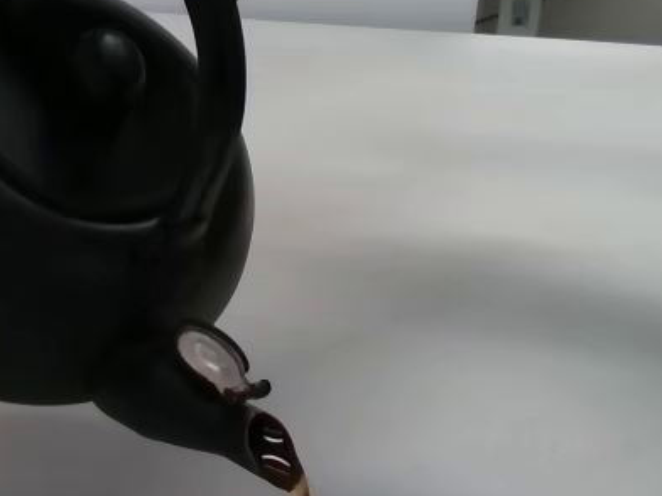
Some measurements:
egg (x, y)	egg not found
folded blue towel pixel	not in frame
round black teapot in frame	yes
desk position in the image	(526, 181)
